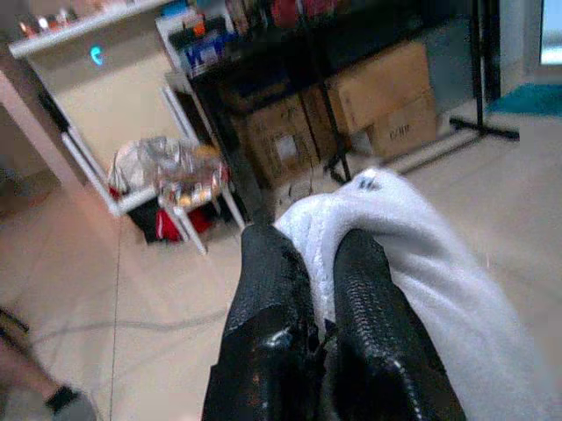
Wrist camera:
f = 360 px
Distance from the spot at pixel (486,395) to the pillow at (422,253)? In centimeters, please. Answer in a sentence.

distance from the pillow at (422,253) to the spot at pixel (486,395) is roughly 3.6 centimeters

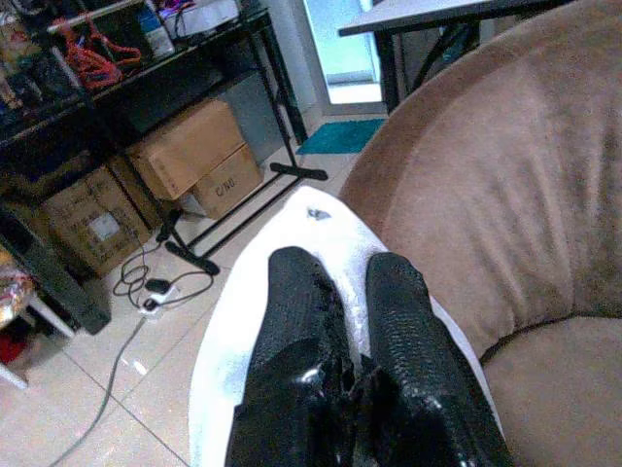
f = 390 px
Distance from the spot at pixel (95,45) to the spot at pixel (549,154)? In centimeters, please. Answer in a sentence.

distance from the spot at pixel (549,154) to the spot at pixel (95,45) is roughly 128.4 centimeters

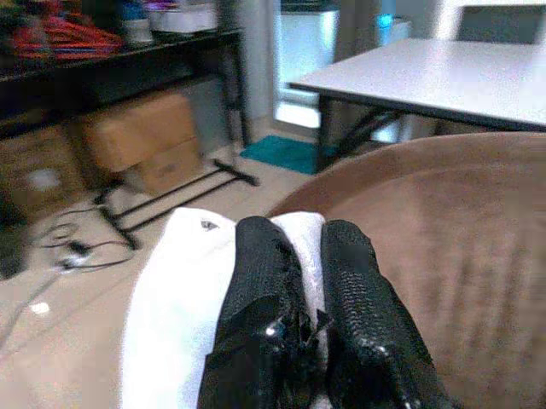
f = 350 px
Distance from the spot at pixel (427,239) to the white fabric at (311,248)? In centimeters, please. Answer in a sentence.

distance from the white fabric at (311,248) to the spot at pixel (427,239) is roughly 41.3 centimeters

